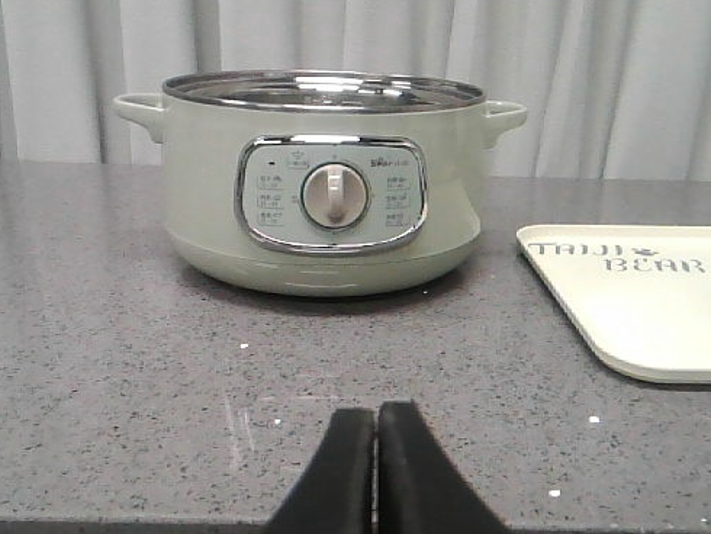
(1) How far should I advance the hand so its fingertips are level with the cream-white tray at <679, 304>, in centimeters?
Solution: around 35.0 centimeters
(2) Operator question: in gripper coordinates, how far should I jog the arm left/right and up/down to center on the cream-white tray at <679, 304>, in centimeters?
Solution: right by 22.0 centimeters and down by 13.2 centimeters
